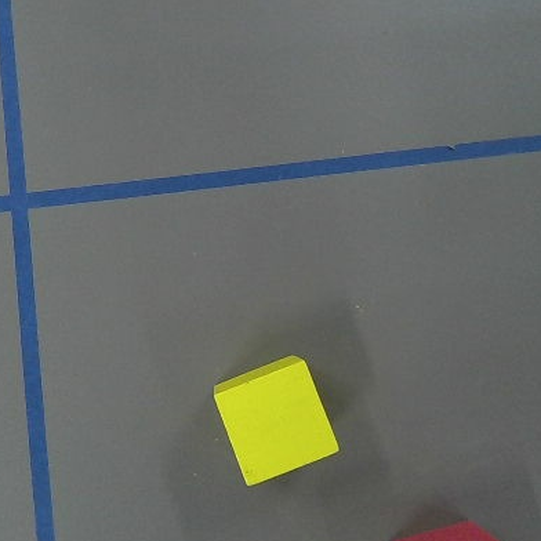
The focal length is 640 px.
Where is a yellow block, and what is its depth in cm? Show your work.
Location: (272, 413)
Edges: (229, 437), (319, 401)
Size in pixels = sqrt((319 - 229)**2 + (437 - 401)**2) = 97 px
Actual size ~ 4.9 cm
Distance from the camera = focal length * actual size / size in pixels = 640 * 4.9 / 97 = 32.3 cm
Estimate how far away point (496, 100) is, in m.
0.398
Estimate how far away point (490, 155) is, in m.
0.394
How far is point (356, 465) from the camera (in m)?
0.373
